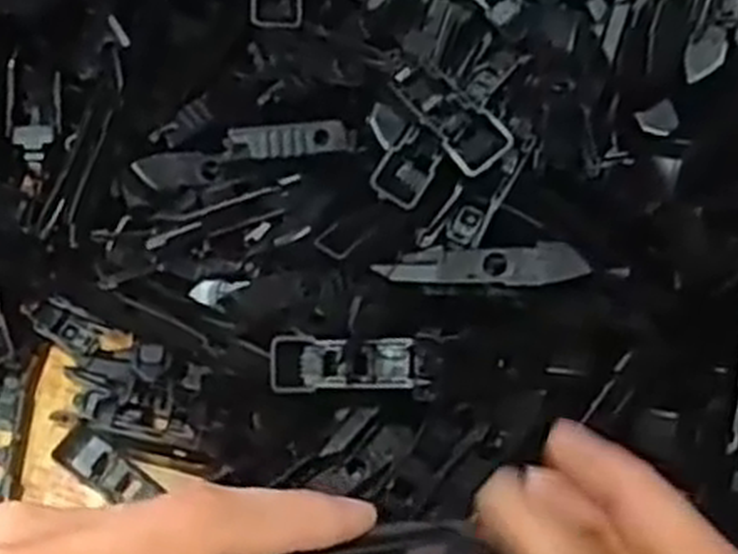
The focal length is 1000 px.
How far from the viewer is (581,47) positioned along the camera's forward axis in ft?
1.15

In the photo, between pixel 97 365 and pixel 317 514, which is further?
pixel 97 365

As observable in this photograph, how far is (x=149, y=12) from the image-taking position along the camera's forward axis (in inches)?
14.69

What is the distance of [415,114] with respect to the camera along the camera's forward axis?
33.5 cm

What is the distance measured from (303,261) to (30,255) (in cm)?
10.1

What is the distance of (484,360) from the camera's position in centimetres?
33.1

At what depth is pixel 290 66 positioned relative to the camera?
1.180ft

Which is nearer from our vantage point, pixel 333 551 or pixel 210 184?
pixel 333 551

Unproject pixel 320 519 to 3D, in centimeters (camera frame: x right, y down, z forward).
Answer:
(-1.1, 5.2, 21.5)

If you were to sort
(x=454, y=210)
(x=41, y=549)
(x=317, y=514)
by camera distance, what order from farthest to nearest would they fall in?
(x=454, y=210) → (x=317, y=514) → (x=41, y=549)

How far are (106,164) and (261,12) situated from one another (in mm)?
84

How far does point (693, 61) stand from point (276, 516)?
0.22 metres

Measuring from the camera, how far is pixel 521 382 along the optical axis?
332 mm

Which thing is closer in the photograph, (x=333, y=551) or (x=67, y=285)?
(x=333, y=551)

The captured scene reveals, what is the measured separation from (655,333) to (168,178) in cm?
17.6

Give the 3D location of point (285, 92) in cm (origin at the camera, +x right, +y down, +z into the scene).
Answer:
(-2.9, -6.5, 34.8)

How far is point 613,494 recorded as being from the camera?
23.8 cm

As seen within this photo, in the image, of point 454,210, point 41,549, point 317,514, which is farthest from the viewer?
point 454,210

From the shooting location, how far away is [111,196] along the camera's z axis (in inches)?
14.24

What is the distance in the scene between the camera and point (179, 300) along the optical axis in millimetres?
358

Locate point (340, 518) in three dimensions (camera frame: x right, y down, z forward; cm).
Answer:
(-0.6, 5.3, 21.8)

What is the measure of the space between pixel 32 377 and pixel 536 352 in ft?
0.61

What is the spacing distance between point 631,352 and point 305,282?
0.11m
